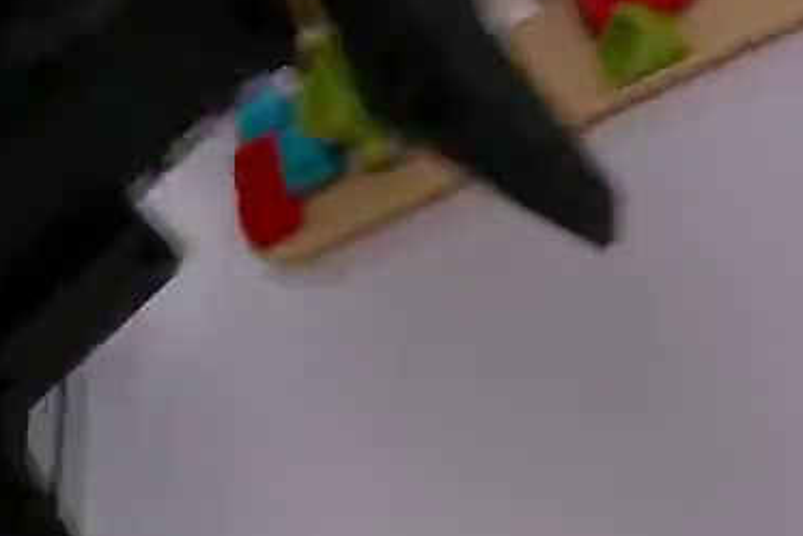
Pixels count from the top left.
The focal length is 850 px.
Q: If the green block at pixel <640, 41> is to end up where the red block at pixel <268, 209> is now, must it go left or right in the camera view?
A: left
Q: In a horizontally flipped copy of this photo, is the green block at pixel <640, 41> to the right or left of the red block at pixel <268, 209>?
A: left
